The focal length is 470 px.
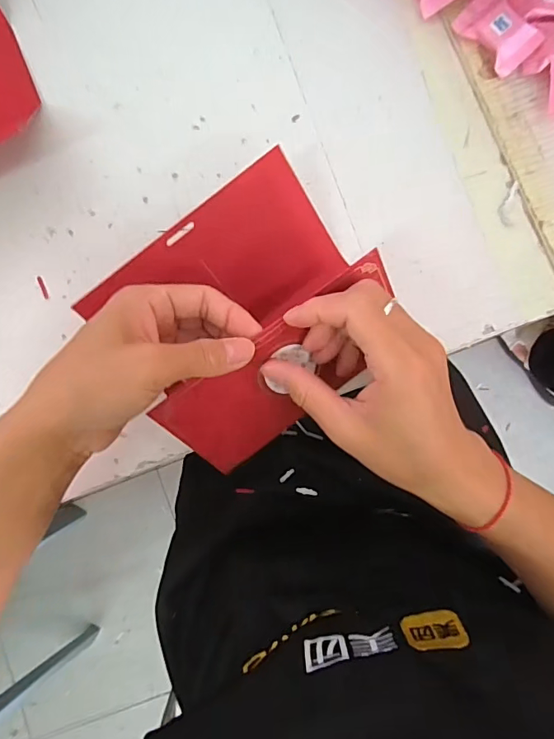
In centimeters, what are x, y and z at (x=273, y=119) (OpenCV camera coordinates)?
(-0.3, -18.2, 33.9)

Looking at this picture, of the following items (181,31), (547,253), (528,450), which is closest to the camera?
(547,253)

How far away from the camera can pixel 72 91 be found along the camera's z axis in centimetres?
35.2

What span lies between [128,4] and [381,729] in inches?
19.25

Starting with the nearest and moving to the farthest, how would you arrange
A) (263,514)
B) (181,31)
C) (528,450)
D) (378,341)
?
(378,341), (181,31), (263,514), (528,450)

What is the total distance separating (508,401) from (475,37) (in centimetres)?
86.1

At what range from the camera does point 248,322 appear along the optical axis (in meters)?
0.262

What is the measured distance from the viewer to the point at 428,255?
1.053 feet

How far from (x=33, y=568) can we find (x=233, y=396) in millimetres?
1098

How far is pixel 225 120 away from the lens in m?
0.341

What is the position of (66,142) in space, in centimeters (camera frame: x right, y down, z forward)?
(-15.7, -16.9, 35.2)

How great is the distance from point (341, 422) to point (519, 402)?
3.029 ft

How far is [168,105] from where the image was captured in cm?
34.6

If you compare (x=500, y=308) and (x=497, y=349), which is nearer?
(x=500, y=308)

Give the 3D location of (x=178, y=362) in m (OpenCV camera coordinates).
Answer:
(-0.049, -0.004, 0.235)

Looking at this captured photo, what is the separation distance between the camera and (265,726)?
0.234 metres

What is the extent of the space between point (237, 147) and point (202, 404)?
19.4 centimetres

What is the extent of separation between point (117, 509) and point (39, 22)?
3.292ft

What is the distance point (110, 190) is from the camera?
346 mm

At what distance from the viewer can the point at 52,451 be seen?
0.232 m

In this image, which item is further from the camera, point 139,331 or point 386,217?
point 386,217

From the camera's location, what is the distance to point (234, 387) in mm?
276

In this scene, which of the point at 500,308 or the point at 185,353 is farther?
the point at 500,308
